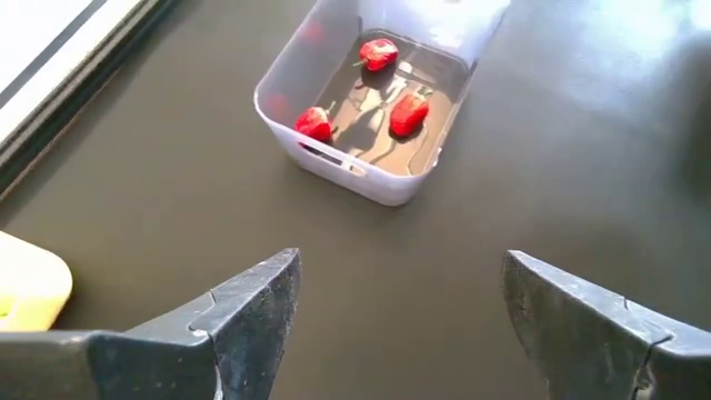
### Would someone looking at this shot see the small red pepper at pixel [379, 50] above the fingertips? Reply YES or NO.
YES

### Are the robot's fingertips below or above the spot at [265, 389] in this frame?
above

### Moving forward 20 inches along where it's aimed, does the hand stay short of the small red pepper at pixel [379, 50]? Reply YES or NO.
NO

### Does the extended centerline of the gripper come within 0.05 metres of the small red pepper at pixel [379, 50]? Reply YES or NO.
NO

